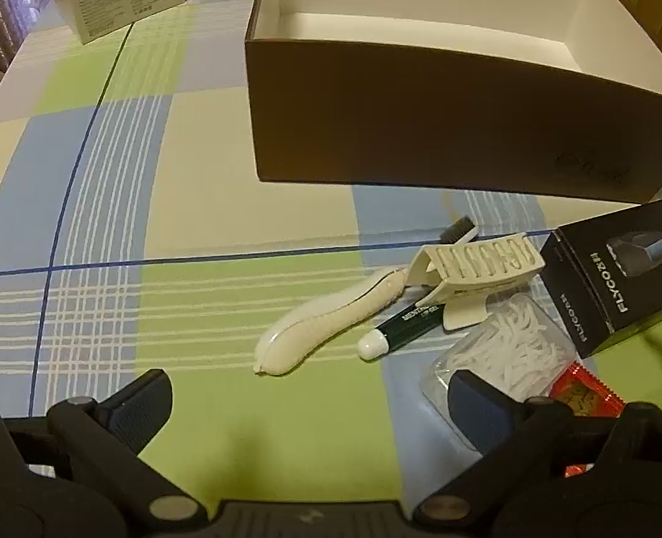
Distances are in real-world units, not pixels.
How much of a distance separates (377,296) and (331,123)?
10.9 centimetres

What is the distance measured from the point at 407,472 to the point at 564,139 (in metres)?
0.236

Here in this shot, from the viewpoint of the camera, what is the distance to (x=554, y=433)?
0.081 metres

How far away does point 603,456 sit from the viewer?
69mm

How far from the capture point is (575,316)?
10.66 inches

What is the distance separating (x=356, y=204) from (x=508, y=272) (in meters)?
0.118

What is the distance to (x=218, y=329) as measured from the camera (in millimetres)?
271

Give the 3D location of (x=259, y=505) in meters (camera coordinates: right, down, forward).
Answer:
(-0.010, 0.034, 0.061)

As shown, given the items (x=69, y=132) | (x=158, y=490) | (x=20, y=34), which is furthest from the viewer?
(x=20, y=34)

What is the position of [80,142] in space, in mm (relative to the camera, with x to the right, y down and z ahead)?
(-209, -106, 338)

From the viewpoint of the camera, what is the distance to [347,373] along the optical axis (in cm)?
26.2

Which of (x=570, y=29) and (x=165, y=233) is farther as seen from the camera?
(x=570, y=29)

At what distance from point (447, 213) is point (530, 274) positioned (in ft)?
0.272

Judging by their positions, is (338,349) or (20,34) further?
(20,34)

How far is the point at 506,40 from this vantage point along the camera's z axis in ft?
1.453

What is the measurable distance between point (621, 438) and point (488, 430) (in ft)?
0.128

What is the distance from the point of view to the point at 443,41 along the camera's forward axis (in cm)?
42.9

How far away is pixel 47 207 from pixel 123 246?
0.082 meters

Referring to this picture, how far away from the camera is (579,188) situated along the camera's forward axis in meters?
0.328

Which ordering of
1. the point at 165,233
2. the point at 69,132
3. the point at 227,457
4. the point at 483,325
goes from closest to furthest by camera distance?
the point at 227,457, the point at 483,325, the point at 165,233, the point at 69,132

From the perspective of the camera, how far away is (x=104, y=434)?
0.078m

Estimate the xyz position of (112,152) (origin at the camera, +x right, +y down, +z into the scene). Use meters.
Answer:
(-0.174, -0.094, 0.335)

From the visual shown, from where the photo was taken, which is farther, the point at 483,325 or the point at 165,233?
the point at 165,233
